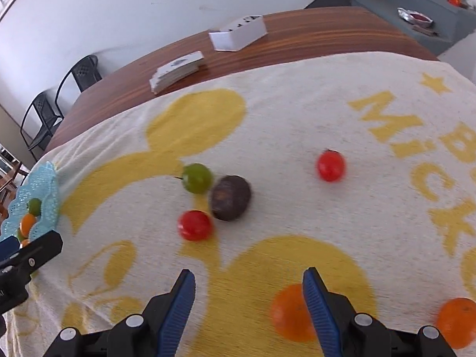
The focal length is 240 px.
1. Determine the physical width of the green fruit located at (195, 175). (Unit: cm) Tell me briefly.
I'd put it at 3.0 cm.
2. Okay, the small orange fruit located at (289, 313) versus the green fruit located at (195, 175): which one's closer to the camera? Tell me briefly.
The small orange fruit is closer to the camera.
3. Estimate the distance between the camera and the dark fruit located at (230, 196). (Unit: cm) Answer in a sentence.
The camera is 19.7 cm from the dark fruit located at (230, 196).
